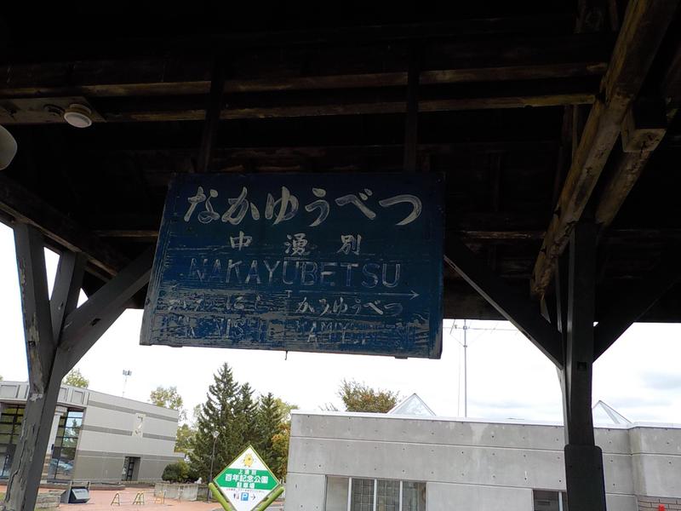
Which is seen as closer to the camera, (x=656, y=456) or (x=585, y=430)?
(x=585, y=430)

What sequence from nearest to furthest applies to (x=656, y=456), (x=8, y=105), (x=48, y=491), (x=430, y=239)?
(x=430, y=239)
(x=8, y=105)
(x=656, y=456)
(x=48, y=491)

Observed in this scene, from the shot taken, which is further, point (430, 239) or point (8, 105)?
point (8, 105)

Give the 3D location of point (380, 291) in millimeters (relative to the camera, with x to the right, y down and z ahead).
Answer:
(179, 163, 2500)

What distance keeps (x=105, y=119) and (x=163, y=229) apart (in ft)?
2.88

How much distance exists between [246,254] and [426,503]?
1172 centimetres

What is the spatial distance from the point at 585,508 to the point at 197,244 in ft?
7.98

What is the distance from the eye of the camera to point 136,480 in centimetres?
3872

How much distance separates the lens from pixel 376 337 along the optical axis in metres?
2.40

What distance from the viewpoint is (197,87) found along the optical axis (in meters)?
2.95

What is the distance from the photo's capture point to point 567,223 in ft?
11.2

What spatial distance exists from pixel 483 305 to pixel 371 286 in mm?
3459

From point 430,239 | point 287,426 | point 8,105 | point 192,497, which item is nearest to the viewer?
point 430,239

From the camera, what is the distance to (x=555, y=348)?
11.5ft

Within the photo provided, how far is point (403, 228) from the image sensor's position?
2.63 meters

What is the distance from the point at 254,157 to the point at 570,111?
90.8 inches

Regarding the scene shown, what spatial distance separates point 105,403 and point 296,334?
36.3m

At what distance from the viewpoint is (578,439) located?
302cm

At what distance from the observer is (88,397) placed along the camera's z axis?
3250 centimetres

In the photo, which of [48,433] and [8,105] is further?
[48,433]

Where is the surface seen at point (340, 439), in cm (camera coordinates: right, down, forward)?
(1, 443, 1338)

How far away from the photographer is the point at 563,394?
3410 mm

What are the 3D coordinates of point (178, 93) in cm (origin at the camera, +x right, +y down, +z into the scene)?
(-88, -88, 300)
